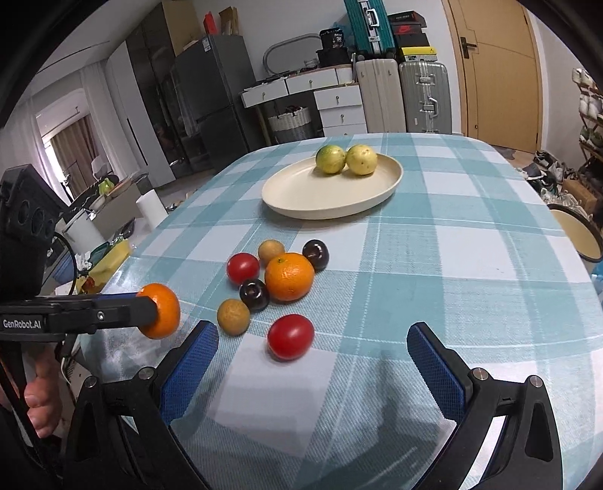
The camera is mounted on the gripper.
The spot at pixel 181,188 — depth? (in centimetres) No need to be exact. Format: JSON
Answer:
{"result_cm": 277}
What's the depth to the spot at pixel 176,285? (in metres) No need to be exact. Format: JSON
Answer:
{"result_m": 0.24}
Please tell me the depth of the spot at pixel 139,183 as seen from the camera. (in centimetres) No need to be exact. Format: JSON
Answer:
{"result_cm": 136}
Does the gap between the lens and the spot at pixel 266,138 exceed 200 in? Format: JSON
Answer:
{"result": false}
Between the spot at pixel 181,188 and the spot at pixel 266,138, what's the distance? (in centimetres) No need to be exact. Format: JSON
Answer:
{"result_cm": 149}
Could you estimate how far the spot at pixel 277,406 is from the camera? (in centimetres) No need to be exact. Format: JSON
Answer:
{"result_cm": 13}
